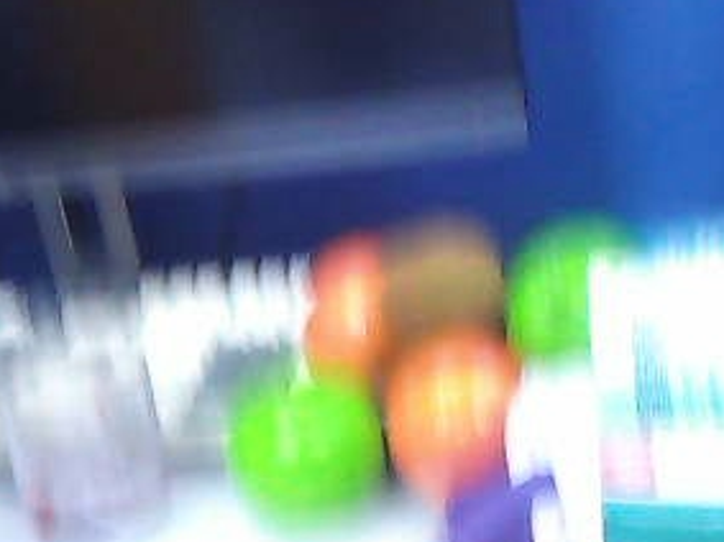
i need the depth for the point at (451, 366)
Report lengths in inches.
approximately 22in
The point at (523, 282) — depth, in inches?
approximately 23in
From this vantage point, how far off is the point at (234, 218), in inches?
approximately 31in
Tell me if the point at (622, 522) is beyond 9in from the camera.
yes
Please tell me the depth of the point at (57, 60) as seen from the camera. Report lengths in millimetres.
approximately 629mm
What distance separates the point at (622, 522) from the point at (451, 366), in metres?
approximately 0.17m
